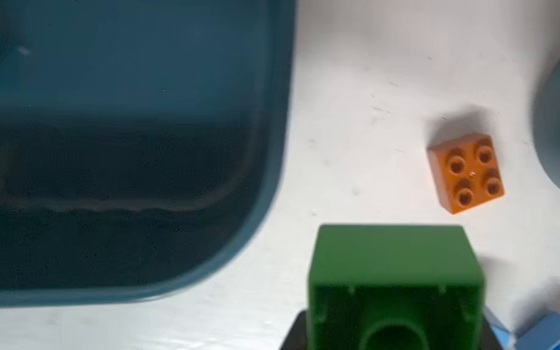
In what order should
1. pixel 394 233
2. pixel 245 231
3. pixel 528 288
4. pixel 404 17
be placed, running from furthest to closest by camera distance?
pixel 528 288, pixel 404 17, pixel 245 231, pixel 394 233

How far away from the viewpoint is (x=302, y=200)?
0.742 feet

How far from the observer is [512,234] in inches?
8.82

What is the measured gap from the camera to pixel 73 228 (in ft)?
0.703

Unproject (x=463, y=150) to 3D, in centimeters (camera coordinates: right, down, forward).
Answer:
(9.4, -1.0, 19.9)

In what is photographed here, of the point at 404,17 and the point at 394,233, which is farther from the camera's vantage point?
the point at 404,17

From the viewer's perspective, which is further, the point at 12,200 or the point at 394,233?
the point at 12,200

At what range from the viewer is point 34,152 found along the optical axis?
224mm

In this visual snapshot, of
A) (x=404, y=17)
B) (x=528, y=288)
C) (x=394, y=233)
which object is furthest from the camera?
(x=528, y=288)

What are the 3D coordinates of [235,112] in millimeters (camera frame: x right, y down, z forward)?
(-20, -30, 215)

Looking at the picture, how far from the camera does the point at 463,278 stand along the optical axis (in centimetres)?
7.1

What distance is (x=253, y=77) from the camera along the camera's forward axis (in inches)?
8.27

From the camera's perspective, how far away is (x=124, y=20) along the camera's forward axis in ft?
0.694

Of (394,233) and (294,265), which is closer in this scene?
(394,233)

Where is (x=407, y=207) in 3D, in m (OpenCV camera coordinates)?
(0.070, 0.017, 0.225)

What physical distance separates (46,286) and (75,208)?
0.202ft

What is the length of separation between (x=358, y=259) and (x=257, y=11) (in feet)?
0.507

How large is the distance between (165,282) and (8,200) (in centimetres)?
10.6

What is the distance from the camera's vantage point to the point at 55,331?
0.242m

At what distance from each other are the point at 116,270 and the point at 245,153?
69mm

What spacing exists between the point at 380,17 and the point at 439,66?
0.042 metres

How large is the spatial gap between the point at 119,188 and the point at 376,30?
0.145 meters

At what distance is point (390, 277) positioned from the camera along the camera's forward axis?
7.5 centimetres
